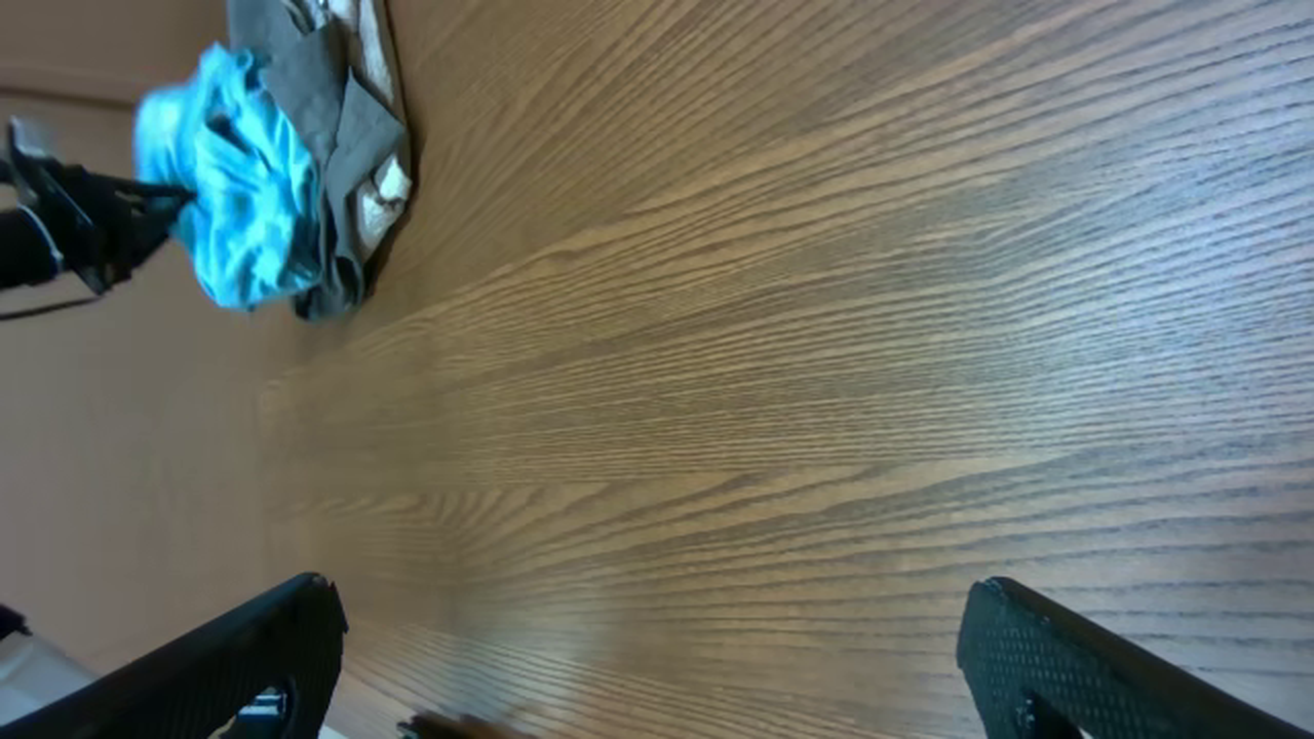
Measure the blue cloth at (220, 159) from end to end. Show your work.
Actual size: about 21.2 cm
Opposite edges: (180, 86), (292, 291)
Size in pixels = sqrt((292 - 180)^2 + (291 - 86)^2) = 234 px
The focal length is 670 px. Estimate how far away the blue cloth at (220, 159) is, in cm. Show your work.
Depth = focal length * actual size / size in pixels = 670 * 21.2 / 234 = 60.7 cm
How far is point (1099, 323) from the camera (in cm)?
24.0
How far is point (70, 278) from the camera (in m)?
0.787
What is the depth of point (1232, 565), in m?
0.216
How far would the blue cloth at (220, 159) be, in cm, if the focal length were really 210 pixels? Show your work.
Depth = focal length * actual size / size in pixels = 210 * 21.2 / 234 = 19.0 cm
